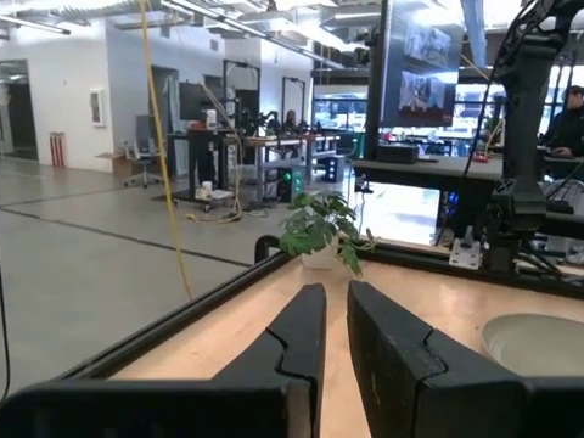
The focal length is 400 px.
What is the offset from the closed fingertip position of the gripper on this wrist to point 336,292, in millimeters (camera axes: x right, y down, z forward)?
(58, 96, 509)

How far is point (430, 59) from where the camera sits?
132.2 cm

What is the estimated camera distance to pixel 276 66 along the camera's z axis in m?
5.158

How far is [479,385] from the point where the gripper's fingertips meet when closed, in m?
0.067

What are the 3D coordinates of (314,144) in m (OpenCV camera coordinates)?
(0.278, -0.920, 4.865)

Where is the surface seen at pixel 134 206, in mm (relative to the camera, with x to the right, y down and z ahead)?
(-1832, -148, 4594)

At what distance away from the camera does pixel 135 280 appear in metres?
2.616

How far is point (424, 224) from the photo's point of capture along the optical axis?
10.449 ft

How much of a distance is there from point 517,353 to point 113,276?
2647mm

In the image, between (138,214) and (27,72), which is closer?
(138,214)

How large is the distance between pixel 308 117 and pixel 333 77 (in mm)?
609

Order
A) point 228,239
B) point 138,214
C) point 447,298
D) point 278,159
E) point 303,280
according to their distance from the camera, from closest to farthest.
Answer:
point 447,298 < point 303,280 < point 228,239 < point 138,214 < point 278,159

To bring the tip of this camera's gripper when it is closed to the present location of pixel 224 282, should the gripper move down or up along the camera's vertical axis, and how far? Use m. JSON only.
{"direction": "down", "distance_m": 0.077}

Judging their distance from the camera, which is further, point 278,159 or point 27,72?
point 27,72

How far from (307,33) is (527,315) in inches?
200.13

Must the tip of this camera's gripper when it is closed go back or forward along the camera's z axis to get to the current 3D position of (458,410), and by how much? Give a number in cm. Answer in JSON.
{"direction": "back", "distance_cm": 6.2}

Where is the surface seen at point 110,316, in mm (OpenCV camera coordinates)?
(-991, 534, 2142)

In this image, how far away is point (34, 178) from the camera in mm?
5129

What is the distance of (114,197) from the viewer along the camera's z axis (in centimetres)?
495.0

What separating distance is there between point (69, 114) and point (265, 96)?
8.925 ft

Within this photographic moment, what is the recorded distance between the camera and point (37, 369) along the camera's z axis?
5.531 feet

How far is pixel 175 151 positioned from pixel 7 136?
2.491m

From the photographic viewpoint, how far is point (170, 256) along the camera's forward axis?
3.072 m

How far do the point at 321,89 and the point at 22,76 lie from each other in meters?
3.955

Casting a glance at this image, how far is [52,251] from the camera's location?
309.1cm

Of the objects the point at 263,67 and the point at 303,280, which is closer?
the point at 303,280

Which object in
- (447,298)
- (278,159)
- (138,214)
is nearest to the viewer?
(447,298)
